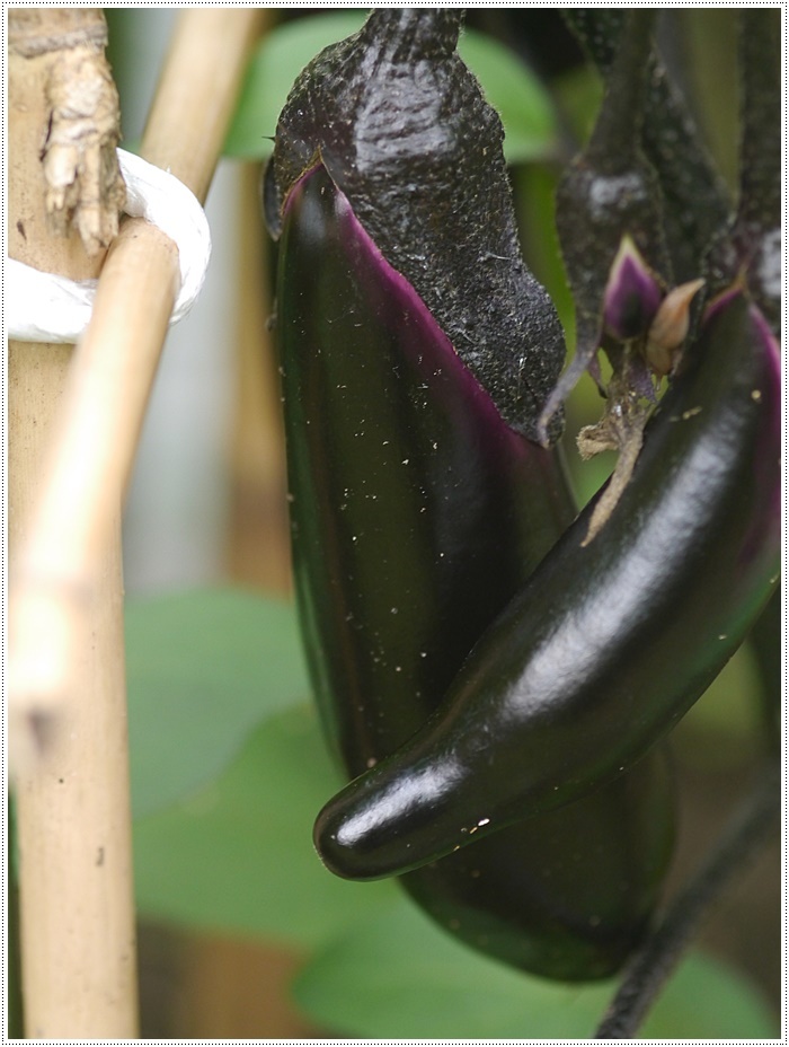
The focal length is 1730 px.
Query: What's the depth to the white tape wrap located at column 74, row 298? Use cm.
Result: 27.0 cm
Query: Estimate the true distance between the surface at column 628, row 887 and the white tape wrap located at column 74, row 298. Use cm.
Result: 16.8 cm
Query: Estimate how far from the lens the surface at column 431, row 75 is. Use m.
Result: 0.268 m
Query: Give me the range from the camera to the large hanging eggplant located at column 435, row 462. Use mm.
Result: 290 mm
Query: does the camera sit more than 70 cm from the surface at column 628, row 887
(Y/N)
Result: N
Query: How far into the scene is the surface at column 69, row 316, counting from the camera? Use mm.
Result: 270 mm
